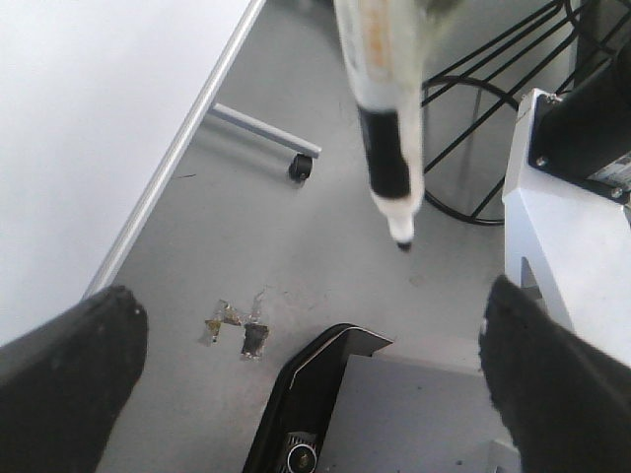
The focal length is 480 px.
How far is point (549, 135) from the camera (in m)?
0.401
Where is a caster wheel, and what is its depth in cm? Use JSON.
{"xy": [299, 169], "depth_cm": 116.0}
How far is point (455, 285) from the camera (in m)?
1.183
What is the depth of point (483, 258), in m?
1.231
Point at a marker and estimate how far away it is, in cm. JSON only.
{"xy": [387, 127], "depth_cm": 11.8}
